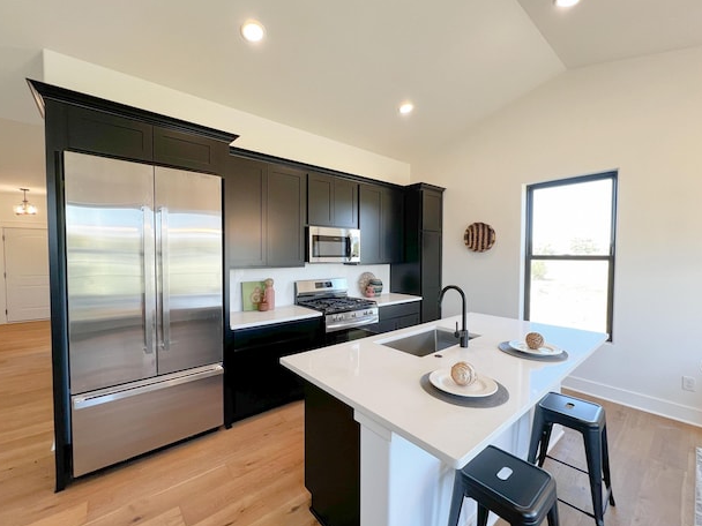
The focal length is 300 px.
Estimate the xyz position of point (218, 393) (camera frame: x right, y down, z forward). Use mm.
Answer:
(-1052, 1045, 2426)

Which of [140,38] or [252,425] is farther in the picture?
[252,425]

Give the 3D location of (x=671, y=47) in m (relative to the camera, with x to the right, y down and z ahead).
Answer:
(2.78, -1.87, 2.62)

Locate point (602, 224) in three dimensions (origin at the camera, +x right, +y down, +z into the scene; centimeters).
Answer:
(262, -40, 314)

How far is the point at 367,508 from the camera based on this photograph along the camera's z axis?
121 cm

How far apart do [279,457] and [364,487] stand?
1198mm

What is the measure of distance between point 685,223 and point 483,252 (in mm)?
1791

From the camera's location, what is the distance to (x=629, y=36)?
2.55 m

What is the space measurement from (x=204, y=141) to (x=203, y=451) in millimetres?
2320

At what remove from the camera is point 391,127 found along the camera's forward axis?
3.76 m

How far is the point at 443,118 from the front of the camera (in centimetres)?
375

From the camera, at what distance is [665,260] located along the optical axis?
2.70 m

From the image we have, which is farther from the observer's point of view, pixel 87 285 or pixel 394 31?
pixel 394 31

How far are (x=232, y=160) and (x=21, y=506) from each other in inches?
103

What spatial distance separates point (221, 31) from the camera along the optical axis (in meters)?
2.18

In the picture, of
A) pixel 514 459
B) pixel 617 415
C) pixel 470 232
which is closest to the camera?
pixel 514 459

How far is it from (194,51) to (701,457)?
186 inches

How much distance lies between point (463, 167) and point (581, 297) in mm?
2110

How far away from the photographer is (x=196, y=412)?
91.6 inches

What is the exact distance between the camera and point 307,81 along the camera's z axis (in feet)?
9.21

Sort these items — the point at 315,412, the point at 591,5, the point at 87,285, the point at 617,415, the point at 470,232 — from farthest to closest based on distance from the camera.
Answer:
the point at 470,232
the point at 617,415
the point at 591,5
the point at 87,285
the point at 315,412

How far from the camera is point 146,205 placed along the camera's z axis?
207cm
